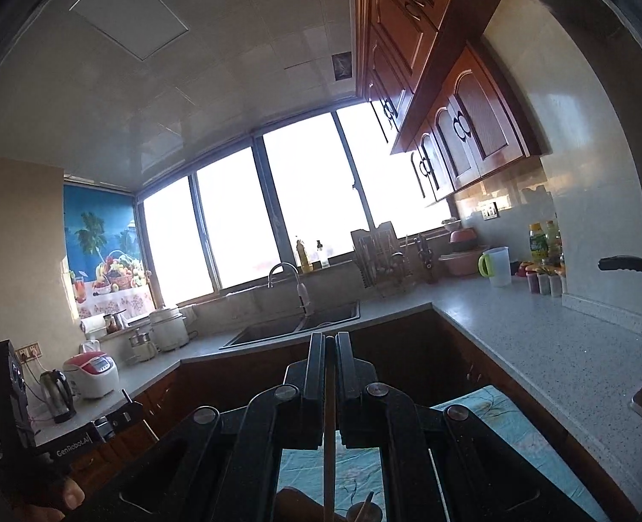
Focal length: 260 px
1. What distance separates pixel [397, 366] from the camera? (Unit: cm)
About 115.0 cm.
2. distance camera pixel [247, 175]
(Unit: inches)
About 78.8 in.
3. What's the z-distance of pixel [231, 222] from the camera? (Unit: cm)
About 203.5 cm.
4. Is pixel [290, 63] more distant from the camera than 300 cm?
No.
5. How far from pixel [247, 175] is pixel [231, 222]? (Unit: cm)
About 40.4 cm.
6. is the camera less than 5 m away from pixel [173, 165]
Yes.
